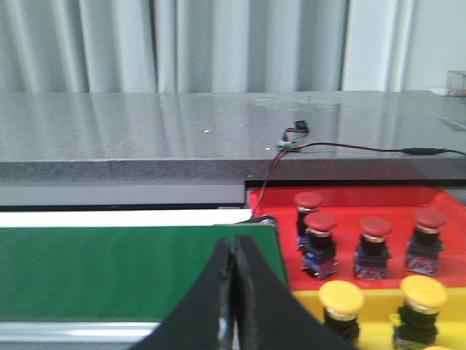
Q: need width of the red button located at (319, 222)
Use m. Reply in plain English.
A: Around 0.038 m across.
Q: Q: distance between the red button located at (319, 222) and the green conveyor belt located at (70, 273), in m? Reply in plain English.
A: I'd say 0.275 m.
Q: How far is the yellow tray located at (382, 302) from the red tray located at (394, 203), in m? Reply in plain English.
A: 0.272 m or so.
